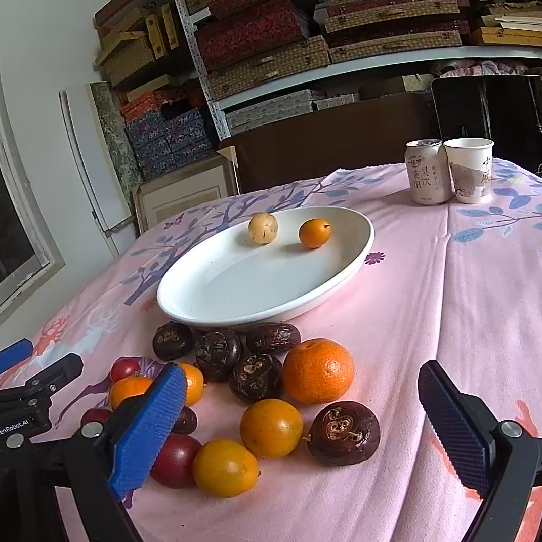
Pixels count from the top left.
**With the camera looking straight north, which compass direction, east or west, leads from the paper cup toward the yellow fruit seen at (262, 228)? Return JSON.**
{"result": "west"}

**Which side of the paper cup, right or left in the image, would need padding to protect it from a sideways knock against the yellow fruit seen at (262, 228)? Return JSON.**
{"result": "left"}

